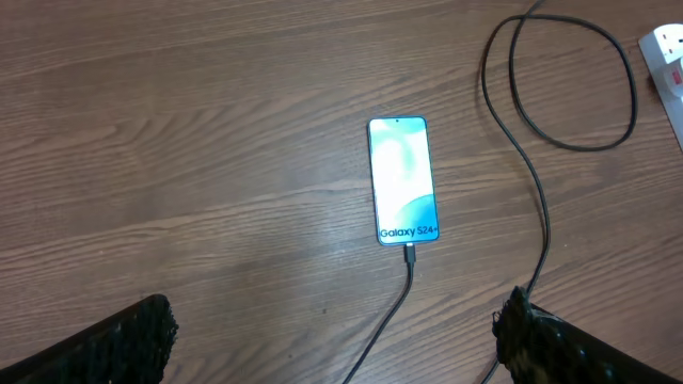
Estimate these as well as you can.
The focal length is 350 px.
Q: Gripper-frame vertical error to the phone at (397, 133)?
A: Move 5.3 cm down.
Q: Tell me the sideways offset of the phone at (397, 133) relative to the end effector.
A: Looks like 6.9 cm right.
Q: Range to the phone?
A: Estimated at 43.4 cm.
